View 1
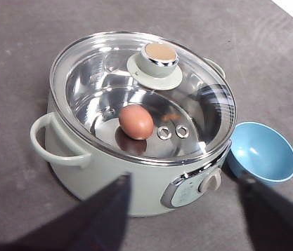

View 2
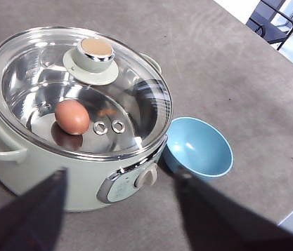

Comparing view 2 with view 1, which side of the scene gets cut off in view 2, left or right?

left

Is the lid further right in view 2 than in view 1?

no

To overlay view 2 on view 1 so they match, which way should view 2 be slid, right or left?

right

